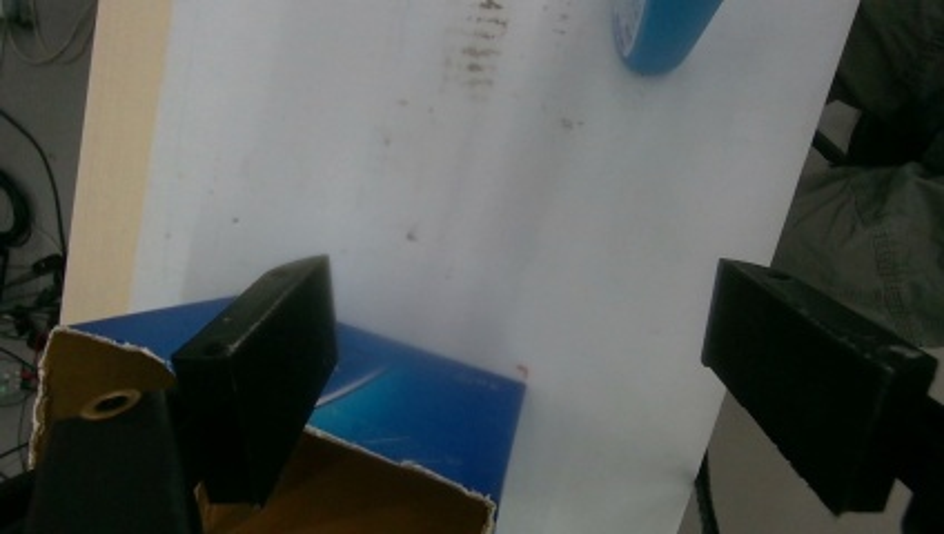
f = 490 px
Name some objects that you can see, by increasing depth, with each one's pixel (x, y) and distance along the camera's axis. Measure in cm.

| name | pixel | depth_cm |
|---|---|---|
| blue cardboard box | [399, 437] | 24.6 |
| blue bottle | [651, 36] | 27.3 |

